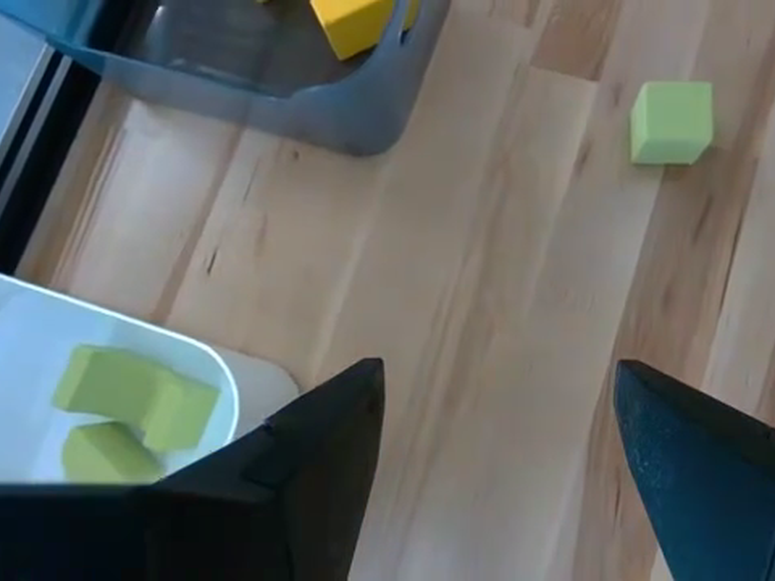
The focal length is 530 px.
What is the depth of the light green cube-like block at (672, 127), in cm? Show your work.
Actual size ≈ 3.7 cm
Edge pixels: (672, 83), (672, 163)
Size in the image = 163 - 83 = 80 px
Depth = focal length * actual size / size in the image = 530 * 3.7 / 80 = 24.5 cm
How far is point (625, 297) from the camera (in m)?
0.26
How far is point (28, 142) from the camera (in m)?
0.28
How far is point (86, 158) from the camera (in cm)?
29.4
